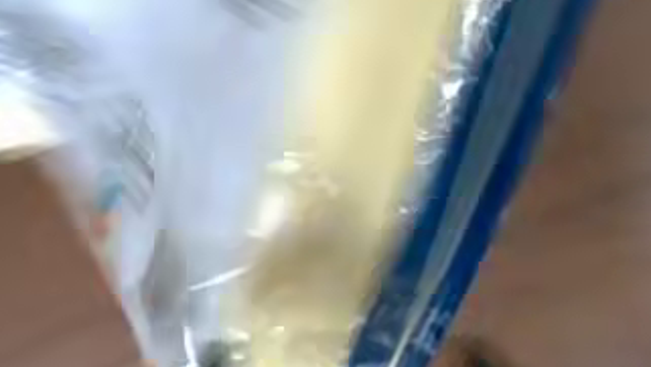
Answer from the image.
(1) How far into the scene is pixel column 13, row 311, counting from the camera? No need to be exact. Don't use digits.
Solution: Twenty-five centimetres.
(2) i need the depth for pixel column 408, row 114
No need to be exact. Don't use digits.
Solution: Twenty-three centimetres.
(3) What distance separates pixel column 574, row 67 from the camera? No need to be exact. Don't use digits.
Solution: Twenty-two centimetres.
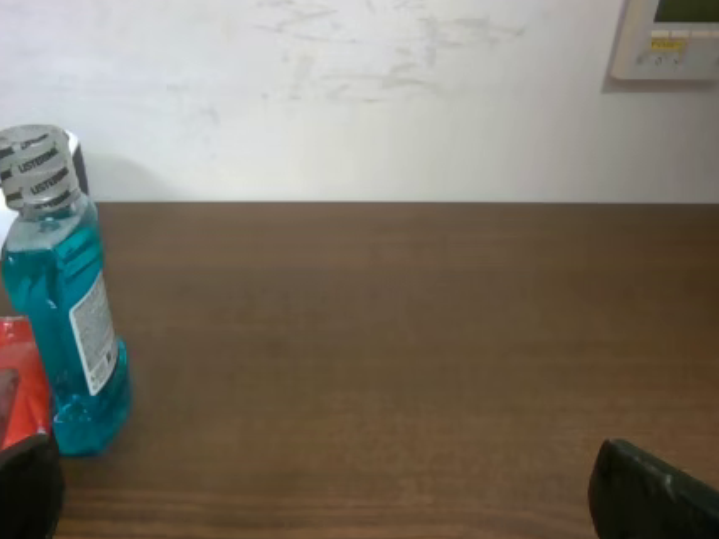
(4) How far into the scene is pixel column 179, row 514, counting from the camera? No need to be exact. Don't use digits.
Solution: Twenty-seven centimetres.
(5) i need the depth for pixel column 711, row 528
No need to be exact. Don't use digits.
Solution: Seven centimetres.
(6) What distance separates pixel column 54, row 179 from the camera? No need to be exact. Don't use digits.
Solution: Twenty-four centimetres.
